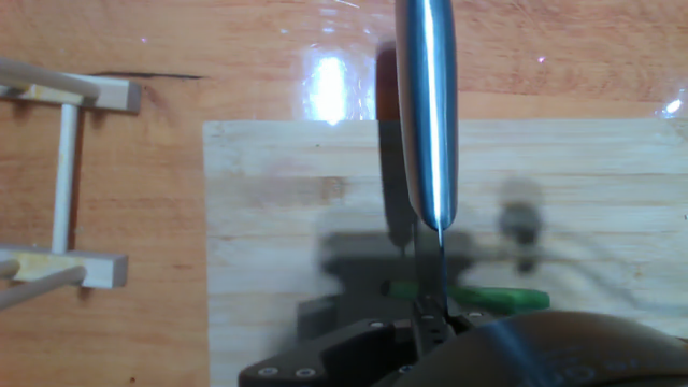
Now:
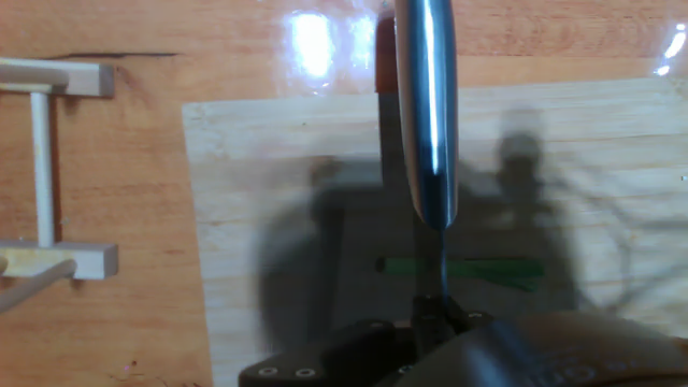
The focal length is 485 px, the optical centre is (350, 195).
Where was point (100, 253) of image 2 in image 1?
[110, 262]
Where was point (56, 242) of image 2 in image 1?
[69, 250]
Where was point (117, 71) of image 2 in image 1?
[145, 90]
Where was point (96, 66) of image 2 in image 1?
[126, 82]
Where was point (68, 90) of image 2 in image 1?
[97, 103]
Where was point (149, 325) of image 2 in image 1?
[151, 340]
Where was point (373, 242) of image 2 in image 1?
[378, 265]
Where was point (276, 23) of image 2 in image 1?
[298, 54]
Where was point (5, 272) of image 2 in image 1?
[16, 276]
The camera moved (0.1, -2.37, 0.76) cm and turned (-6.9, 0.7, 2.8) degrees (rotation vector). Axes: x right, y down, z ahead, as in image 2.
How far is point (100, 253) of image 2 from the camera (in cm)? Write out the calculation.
Same point in image 1: (110, 262)
Lens distortion: small
Without the rotation = (110, 262) rotated by (6.9, -0.7, -2.8) degrees = (107, 215)
Shift in y = 215 - 253 = -38 px
Pixels from centre = 215 - 195 = 20 px
Depth = (focal length * move down - pixels from centre * move ahead) / shift = (485 * (-2.37) - 20 * 0.76) / (-38) = (-1149.45 - 15.2) / (-38) = -1164.65 / (-38) = 30.6 cm
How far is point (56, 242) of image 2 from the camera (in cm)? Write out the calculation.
Same point in image 1: (69, 250)
Lens distortion: small
Without the rotation = (69, 250) rotated by (6.9, -0.7, -2.8) degrees = (65, 205)
Shift in y = 205 - 242 = -37 px
Pixels from centre = 205 - 195 = 10 px
Depth = (focal length * move down - pixels from centre * move ahead) / shift = (485 * (-2.37) - 10 * 0.76) / (-37) = (-1149.45 - 7.6) / (-37) = -1157.05 / (-37) = 31.3 cm
